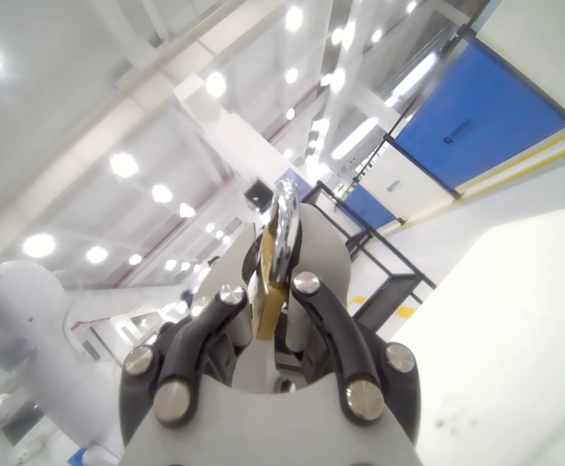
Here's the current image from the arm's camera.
Checking the spot at pixel (175, 144) against the spot at pixel (543, 82), the one with less depth is the spot at pixel (543, 82).
The distance from the spot at pixel (474, 35) to the spot at pixel (493, 276) is 2.1 metres.
Taking depth into account, the spot at pixel (175, 144) and the spot at pixel (543, 82) are 3.5 metres apart.
